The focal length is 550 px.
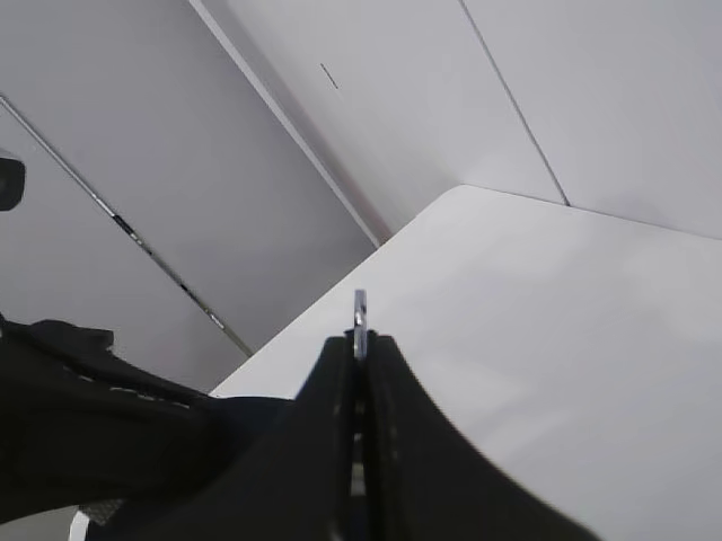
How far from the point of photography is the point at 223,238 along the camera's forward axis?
110.1 cm

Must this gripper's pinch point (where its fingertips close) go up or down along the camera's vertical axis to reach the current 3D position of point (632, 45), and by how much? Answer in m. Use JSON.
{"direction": "up", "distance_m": 0.149}

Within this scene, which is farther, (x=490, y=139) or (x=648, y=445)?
(x=490, y=139)

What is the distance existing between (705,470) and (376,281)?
421 mm

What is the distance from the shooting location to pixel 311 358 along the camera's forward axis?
0.628m

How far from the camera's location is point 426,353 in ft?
1.679

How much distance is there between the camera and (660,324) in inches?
15.13

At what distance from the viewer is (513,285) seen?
20.06 inches

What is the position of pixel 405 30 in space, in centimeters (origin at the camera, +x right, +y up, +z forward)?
(4.1, 21.3, 54.1)

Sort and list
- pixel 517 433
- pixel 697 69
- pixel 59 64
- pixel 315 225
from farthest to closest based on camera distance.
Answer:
1. pixel 315 225
2. pixel 59 64
3. pixel 517 433
4. pixel 697 69

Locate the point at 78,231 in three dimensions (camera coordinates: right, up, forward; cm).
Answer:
(-49.7, 3.1, 97.4)

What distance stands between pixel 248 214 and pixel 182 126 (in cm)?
20.8

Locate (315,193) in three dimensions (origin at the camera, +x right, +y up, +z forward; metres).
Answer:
(-0.102, 0.120, 1.180)

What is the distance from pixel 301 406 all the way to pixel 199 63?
1.047 meters

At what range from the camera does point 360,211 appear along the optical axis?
48.18 inches

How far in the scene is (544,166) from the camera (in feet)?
1.712

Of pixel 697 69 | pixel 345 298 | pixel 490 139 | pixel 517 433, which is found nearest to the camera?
pixel 697 69

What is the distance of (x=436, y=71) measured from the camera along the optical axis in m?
0.549

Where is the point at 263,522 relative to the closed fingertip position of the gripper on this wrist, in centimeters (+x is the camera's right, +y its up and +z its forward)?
(-0.9, -0.3, -6.3)

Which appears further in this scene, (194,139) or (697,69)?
(194,139)

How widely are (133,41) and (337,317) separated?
64.8cm

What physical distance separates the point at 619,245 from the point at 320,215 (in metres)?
0.797

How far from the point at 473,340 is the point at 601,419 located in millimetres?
145

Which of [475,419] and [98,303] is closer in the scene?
[475,419]

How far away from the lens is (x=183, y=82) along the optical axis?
3.330 ft

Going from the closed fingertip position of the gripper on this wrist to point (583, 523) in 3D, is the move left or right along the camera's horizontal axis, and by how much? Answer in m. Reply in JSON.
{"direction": "right", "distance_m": 0.125}

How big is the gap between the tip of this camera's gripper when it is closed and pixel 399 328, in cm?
45.4
